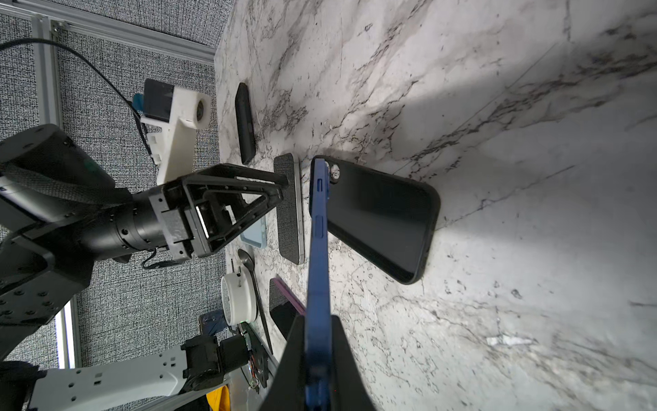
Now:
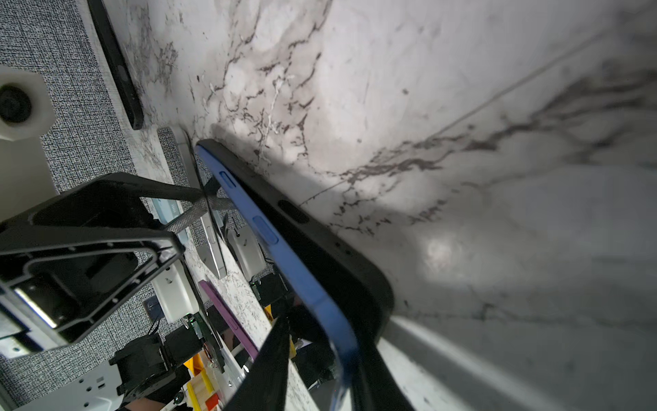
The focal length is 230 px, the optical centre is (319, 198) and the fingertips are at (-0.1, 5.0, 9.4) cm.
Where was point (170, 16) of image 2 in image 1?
[309, 94]
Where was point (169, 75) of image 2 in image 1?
[295, 125]
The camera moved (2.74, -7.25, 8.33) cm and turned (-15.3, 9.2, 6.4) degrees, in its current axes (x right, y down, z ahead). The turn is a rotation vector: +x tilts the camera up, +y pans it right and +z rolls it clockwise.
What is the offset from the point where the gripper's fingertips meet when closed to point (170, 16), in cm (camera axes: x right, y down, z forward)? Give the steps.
Same point in image 1: (309, 94)
Lens distortion: small
With the camera's turn undone = (309, 94) rotated by (15.3, -9.2, -6.4) degrees = (248, 8)
Shift in x = 248 - 170 = 78 px
Pixels from centre = 248 - 319 = -71 px
Depth = (focal length * move right - pixels from centre * move ahead) / shift = (230 * 2.74 - (-71) * 8.33) / 78 = (630.2 - (-591.43)) / 78 = 1221.63 / 78 = 15.7 cm
Right of the camera ≈ -10.2 cm
Down from the camera ≈ -11.7 cm
Offset = (right, down, depth) - fingertips = (-10.2, -11.7, 15.7) - (-0.1, 5.0, 9.4) = (-10.1, -16.7, 6.3) cm
Between the fingers? no
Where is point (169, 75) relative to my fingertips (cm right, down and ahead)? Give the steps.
Same point in image 1: (295, 125)
Lens distortion: small
With the camera's turn undone = (295, 125) rotated by (15.3, -9.2, -6.4) degrees = (237, 51)
Shift in x = 237 - 169 = 68 px
Pixels from centre = 237 - 319 = -82 px
Depth = (focal length * move right - pixels from centre * move ahead) / shift = (230 * 2.74 - (-82) * 8.33) / 68 = (630.2 - (-683.06)) / 68 = 1313.26 / 68 = 19.3 cm
Right of the camera ≈ -12.6 cm
Down from the camera ≈ -9.6 cm
Offset = (right, down, depth) - fingertips = (-12.6, -9.6, 19.3) - (-0.1, 5.0, 9.4) = (-12.5, -14.6, 9.9) cm
Between the fingers? no
